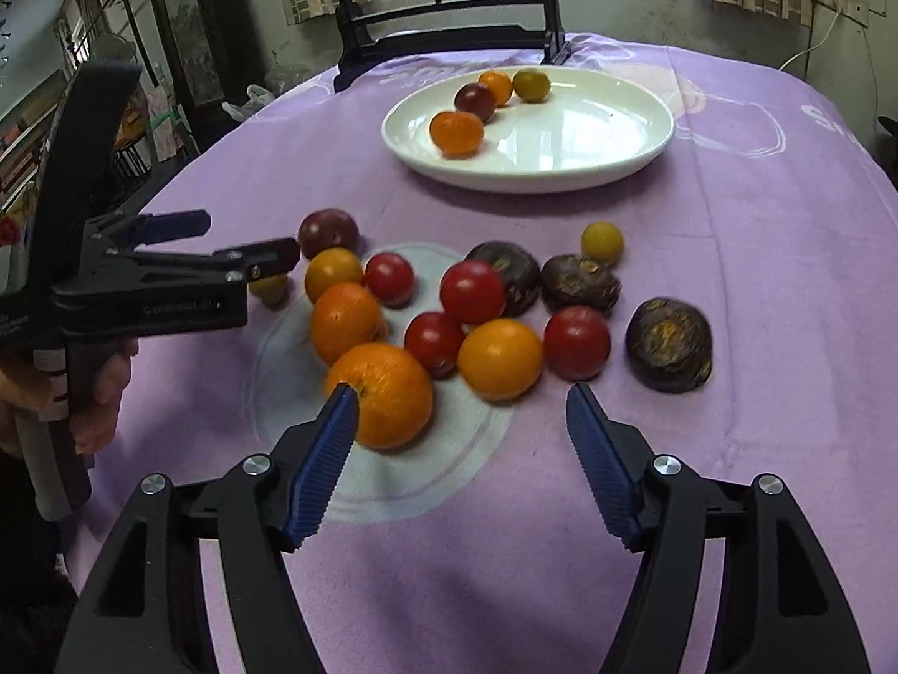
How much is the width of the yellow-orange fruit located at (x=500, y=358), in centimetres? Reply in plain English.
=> Just about 3.6 centimeters.
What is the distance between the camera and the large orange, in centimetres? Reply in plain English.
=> That's 13.9 centimeters.
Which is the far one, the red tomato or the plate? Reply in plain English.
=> Probably the plate.
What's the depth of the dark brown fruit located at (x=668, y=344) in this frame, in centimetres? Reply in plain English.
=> 15.0 centimeters from the camera.
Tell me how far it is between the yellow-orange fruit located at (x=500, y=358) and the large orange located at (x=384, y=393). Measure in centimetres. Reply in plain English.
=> 4.8 centimeters or so.
